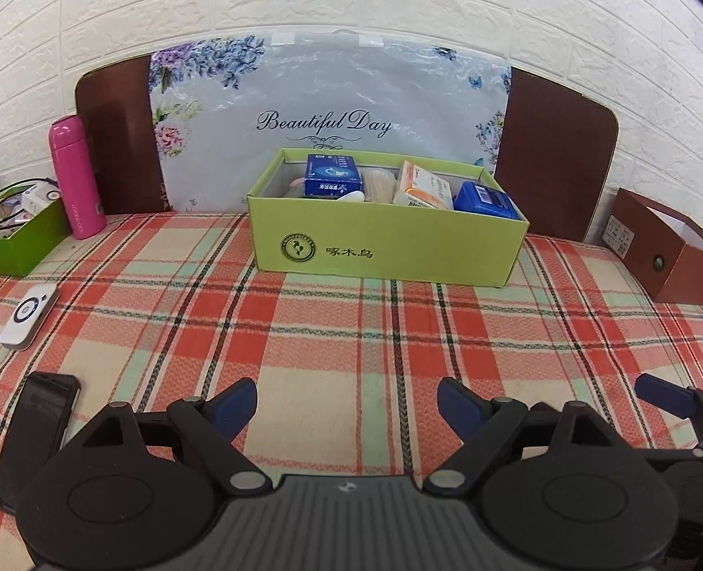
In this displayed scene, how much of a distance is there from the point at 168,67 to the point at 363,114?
0.276 metres

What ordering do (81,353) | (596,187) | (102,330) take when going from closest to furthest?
(81,353) < (102,330) < (596,187)

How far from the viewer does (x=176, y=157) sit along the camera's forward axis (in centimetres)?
41.6

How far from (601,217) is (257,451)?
62.0 cm

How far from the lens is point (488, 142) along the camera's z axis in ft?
1.335

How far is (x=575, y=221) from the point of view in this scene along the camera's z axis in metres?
0.469

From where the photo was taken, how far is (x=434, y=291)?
1.142 feet

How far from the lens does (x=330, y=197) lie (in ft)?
1.056

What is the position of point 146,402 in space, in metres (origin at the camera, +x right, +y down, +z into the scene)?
(-0.163, 0.092, 0.222)

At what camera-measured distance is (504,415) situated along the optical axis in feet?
0.278

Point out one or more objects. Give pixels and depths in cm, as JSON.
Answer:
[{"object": "plaid cloth", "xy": [351, 338], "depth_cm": 29.2}]

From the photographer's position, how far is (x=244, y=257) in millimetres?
371

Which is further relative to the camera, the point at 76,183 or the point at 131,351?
the point at 76,183

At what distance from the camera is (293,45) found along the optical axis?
0.334 metres

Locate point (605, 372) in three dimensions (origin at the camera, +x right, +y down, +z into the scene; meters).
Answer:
(0.265, 0.087, 0.271)

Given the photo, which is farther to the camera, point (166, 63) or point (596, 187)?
point (596, 187)

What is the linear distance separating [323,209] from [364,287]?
9.0cm

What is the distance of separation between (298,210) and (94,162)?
41.2 cm
